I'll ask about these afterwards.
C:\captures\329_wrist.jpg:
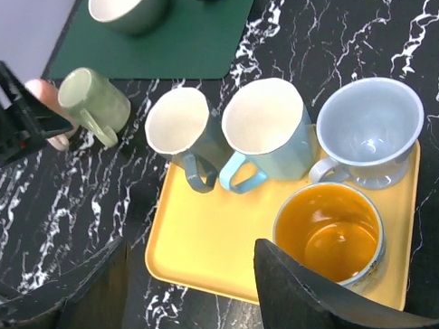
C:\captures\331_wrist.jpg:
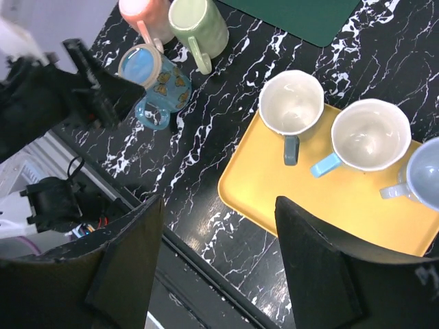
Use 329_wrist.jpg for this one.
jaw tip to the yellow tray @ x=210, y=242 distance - 30.5 cm
